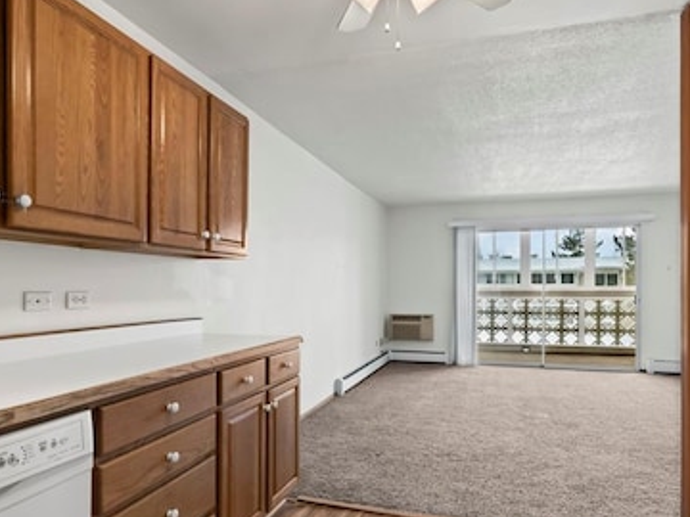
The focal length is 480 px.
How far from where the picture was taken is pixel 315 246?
4563 mm

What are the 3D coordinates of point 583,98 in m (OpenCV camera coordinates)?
(1.55, -1.03, 3.16)

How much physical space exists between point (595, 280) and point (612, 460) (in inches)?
174

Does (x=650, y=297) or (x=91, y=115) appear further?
(x=650, y=297)

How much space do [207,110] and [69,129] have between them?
85cm

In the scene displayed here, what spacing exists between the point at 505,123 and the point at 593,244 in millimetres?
4051

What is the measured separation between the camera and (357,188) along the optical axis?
590cm

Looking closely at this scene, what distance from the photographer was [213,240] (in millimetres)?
2351

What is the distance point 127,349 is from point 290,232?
7.07ft

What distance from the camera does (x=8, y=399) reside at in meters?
1.08

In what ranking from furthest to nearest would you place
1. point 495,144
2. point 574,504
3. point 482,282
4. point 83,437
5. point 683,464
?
point 482,282 > point 495,144 > point 574,504 > point 683,464 > point 83,437

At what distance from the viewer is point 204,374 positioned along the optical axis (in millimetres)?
1694

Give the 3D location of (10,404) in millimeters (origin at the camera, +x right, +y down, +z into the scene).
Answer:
(-730, 322, 1032)

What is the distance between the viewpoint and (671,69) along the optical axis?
276 centimetres

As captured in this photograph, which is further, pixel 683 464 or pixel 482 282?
pixel 482 282

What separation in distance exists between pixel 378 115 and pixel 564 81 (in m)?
1.22

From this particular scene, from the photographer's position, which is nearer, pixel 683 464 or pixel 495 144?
pixel 683 464

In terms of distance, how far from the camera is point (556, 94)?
3.11 metres

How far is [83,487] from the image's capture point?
1.17 metres

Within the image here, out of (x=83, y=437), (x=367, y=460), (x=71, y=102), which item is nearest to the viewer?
(x=83, y=437)

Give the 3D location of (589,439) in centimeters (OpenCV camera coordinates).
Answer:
(181, 135, 351)

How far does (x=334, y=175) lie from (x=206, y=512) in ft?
12.8

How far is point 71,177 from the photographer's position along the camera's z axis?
155 cm
